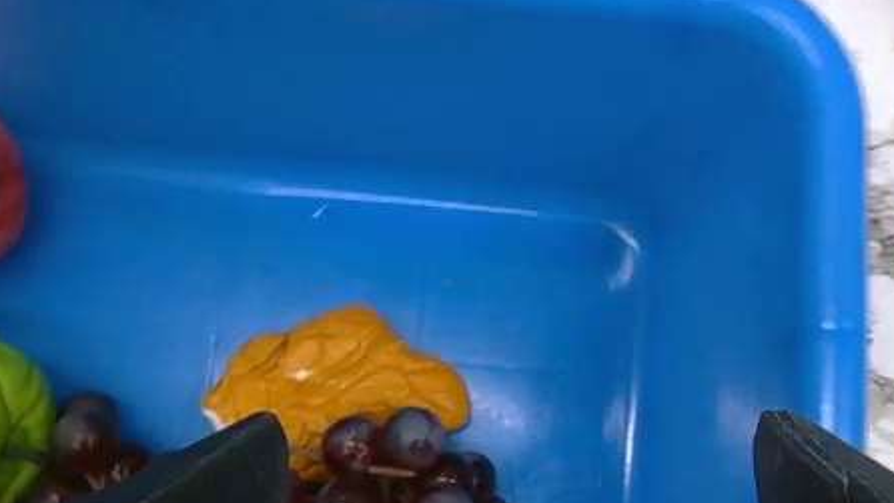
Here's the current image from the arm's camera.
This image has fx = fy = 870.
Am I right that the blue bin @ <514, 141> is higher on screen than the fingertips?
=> yes
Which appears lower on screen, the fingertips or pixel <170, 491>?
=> pixel <170, 491>
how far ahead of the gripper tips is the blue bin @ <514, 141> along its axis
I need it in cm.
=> roughly 16.3 cm
